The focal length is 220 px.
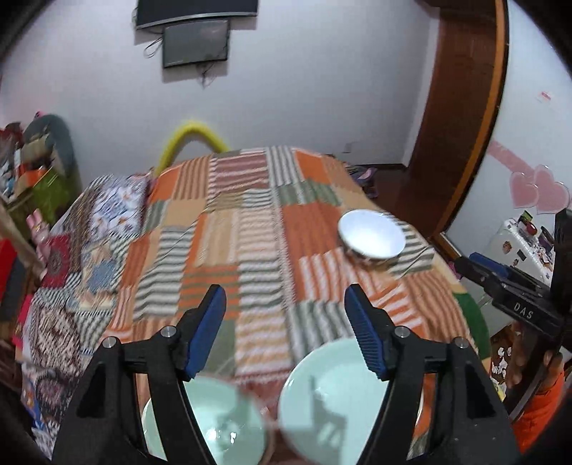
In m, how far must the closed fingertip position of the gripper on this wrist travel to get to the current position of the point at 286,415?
0.20

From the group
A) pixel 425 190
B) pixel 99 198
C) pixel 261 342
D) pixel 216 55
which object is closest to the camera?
pixel 261 342

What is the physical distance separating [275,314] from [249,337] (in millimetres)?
57

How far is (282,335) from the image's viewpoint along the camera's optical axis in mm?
299

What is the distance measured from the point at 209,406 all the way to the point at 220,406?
0.01 meters

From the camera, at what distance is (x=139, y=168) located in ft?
4.05

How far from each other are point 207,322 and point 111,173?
166.1 centimetres

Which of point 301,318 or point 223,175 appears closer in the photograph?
point 301,318

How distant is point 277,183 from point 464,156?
1817mm

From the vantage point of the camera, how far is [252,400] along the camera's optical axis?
21.5cm

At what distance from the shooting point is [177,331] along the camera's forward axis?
7.4cm

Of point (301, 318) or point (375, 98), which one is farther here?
point (375, 98)

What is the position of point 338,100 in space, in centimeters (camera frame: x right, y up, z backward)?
(40.5, 102.2, -146.6)

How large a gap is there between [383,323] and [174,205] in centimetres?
65.1

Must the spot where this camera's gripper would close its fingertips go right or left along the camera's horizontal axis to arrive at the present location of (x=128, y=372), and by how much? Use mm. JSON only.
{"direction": "left", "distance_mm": 62}

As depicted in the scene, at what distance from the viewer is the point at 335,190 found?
2.172 ft

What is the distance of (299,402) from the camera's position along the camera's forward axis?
21.2cm

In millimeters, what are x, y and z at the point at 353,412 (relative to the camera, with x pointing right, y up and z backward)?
(87, -235, -204)

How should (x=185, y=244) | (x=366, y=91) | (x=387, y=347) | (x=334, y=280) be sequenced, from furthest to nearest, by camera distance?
(x=366, y=91) → (x=185, y=244) → (x=334, y=280) → (x=387, y=347)

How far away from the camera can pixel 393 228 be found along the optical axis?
17.40 inches

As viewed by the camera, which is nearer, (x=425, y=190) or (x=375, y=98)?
(x=375, y=98)

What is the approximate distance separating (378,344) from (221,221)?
493mm

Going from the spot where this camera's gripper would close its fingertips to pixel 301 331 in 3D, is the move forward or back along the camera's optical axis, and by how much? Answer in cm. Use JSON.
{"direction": "forward", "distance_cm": 16.4}

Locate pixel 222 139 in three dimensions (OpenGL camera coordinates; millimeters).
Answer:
(-443, 632, -1373)

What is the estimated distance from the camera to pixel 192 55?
2.821 ft

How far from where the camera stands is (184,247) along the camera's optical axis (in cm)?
45.3

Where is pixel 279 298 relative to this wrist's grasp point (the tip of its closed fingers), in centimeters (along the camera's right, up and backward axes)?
(-1.1, -7.7, -22.4)
